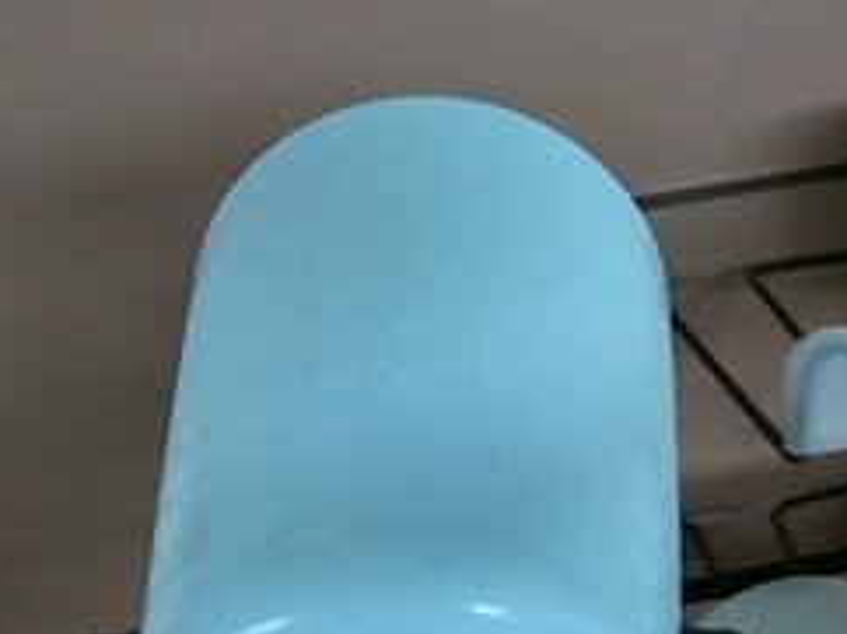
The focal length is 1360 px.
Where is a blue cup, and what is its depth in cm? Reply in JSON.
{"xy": [411, 520], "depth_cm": 13.2}
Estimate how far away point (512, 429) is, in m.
0.143
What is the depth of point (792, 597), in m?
0.373
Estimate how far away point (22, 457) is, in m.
0.421
